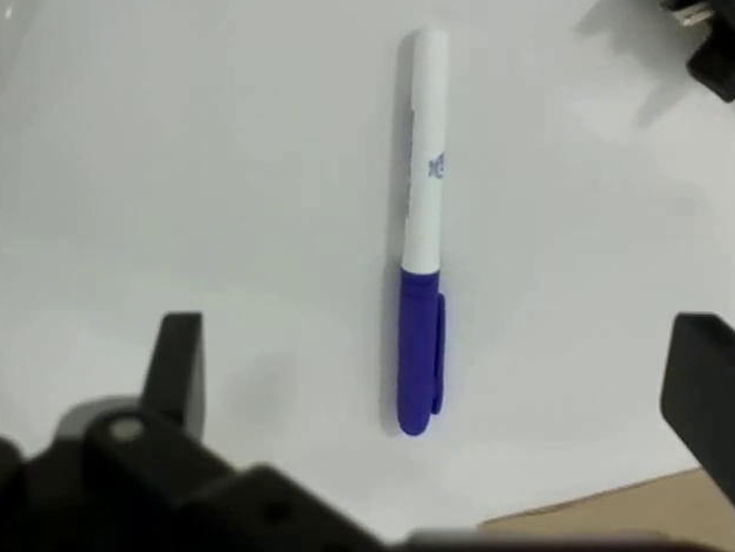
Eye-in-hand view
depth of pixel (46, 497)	11 centimetres
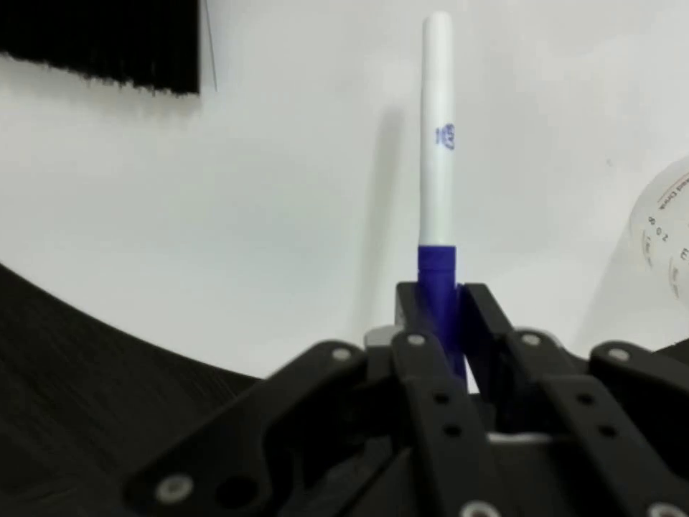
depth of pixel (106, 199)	23 centimetres
